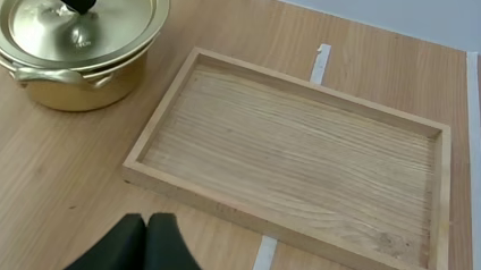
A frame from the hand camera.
| spatial distance the wooden tray at <329, 171> to the lid at <32, 30> | 29 cm |
| the wooden tray at <329, 171> maximum length | 26 cm |
| camera depth of the lid at <32, 30> | 39 cm |
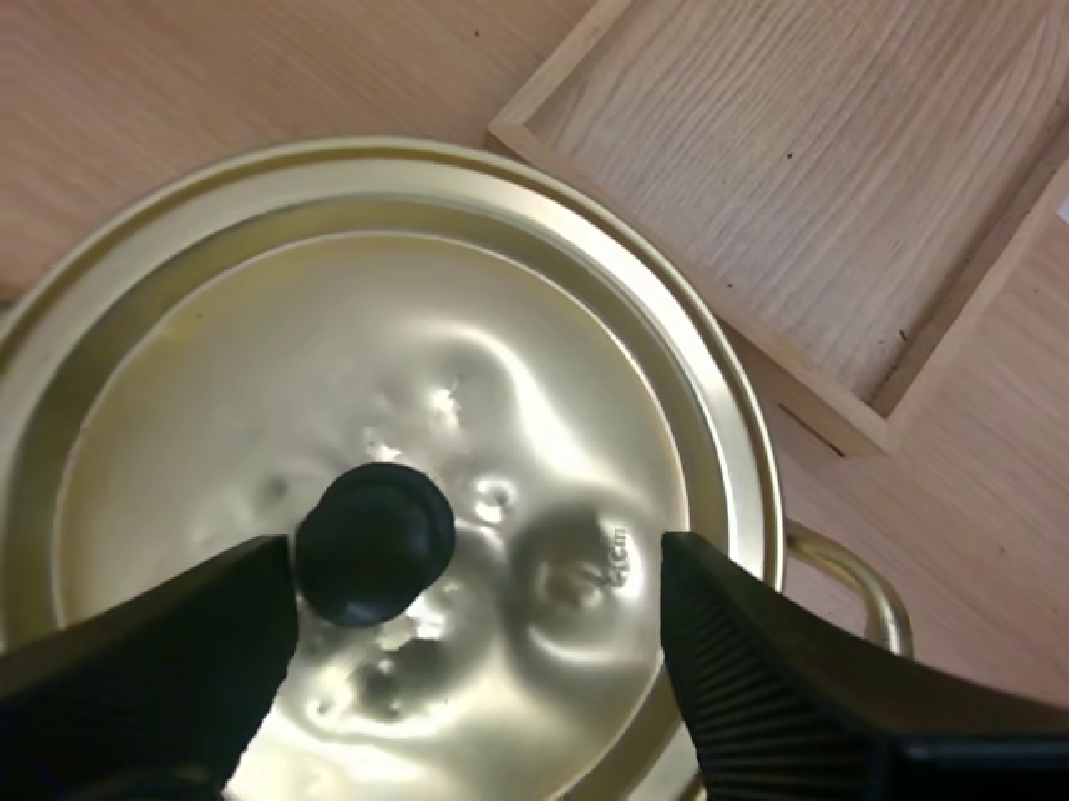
| spatial distance the shallow wooden tray at <847, 167> to the black knob at <376, 541> | 21 cm |
| camera depth of the lid at <313, 309> | 14 cm |
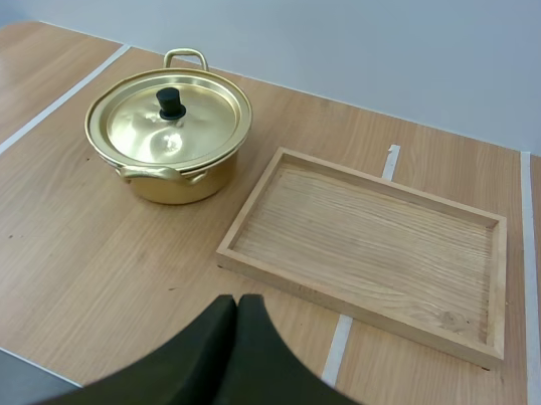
| spatial distance the gold pot at <170, 126> to the wooden tray at <408, 261> | 27 cm |
| camera depth of the wooden tray at <408, 261> | 39 cm |
